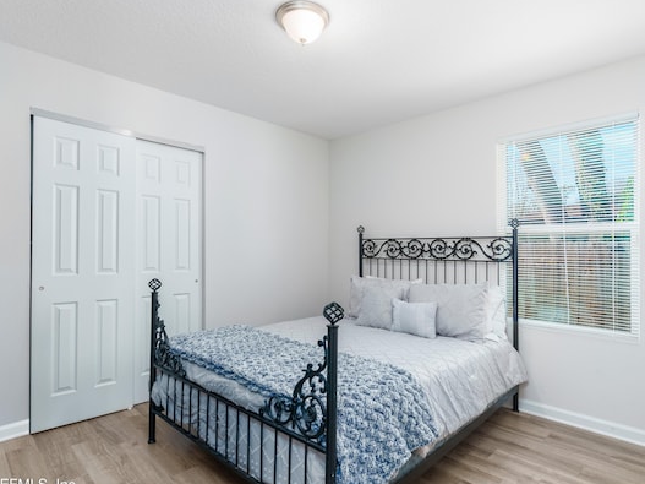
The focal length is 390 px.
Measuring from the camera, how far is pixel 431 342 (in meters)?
2.71

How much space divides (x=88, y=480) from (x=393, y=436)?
5.61 feet

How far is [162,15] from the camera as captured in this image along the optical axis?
7.38 feet

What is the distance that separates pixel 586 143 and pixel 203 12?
2.76m

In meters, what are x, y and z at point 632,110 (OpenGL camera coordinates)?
(2.12, 0.89, -2.60)

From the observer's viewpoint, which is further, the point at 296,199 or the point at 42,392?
the point at 296,199

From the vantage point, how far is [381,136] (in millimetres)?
4155

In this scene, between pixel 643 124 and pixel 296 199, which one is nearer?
pixel 643 124

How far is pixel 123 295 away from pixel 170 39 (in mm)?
1926

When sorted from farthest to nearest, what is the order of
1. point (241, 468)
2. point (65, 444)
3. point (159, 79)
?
point (159, 79) → point (65, 444) → point (241, 468)

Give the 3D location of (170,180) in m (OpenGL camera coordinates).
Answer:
(-1.32, 0.53, -3.40)

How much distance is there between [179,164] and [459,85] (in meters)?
2.46

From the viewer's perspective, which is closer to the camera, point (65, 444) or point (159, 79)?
point (65, 444)

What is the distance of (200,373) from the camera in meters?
2.25

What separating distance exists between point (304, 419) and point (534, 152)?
108 inches

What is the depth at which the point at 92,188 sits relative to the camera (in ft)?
9.71

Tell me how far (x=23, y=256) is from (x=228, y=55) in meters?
1.95

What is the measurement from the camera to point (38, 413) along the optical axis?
8.87 feet

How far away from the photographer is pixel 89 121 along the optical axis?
9.66 ft

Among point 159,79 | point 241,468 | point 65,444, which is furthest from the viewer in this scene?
point 159,79

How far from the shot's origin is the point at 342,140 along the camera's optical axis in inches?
181

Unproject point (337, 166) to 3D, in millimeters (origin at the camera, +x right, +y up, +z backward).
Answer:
(182, 908, -4636)

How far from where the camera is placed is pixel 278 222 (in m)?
4.19
